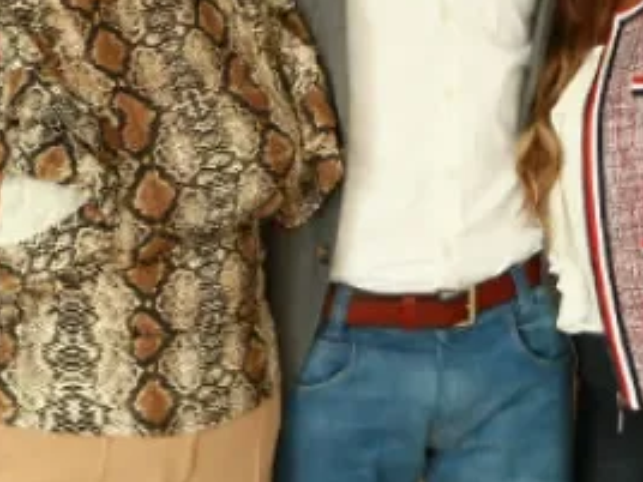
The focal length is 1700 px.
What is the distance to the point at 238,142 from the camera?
5.68 ft

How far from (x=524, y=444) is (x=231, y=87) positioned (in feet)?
1.87

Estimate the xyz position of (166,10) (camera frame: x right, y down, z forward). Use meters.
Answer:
(-0.16, -0.23, 1.73)

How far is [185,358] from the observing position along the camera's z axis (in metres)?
1.75

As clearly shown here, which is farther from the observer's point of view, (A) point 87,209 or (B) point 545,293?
(B) point 545,293

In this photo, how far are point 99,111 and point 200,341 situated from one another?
0.26 meters

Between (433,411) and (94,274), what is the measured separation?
18.4 inches

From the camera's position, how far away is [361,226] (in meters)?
1.95

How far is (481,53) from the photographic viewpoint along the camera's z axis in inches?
76.4

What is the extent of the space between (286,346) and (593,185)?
0.40 meters

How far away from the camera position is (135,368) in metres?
1.72

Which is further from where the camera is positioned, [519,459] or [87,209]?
[519,459]

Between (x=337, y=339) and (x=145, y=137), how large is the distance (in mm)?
391

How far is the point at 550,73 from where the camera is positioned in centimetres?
195

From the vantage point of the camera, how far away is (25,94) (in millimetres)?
1626

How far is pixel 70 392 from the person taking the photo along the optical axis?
5.62 feet

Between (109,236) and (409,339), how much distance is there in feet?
1.39

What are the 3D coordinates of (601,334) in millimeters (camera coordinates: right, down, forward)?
(318, 107, 1926)

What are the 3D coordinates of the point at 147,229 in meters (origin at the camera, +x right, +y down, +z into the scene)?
(-0.17, -0.01, 1.70)

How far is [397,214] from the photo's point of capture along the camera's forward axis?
6.39 feet
